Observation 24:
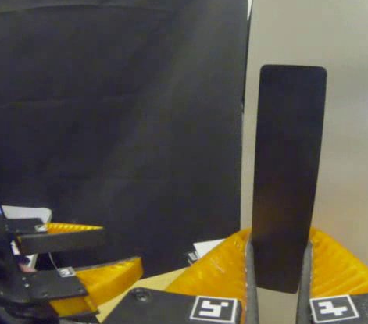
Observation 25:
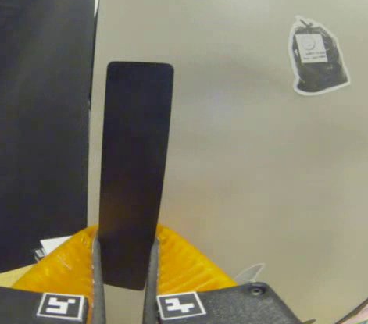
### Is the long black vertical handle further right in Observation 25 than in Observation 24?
no

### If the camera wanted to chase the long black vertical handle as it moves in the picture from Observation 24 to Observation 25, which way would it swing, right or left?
left

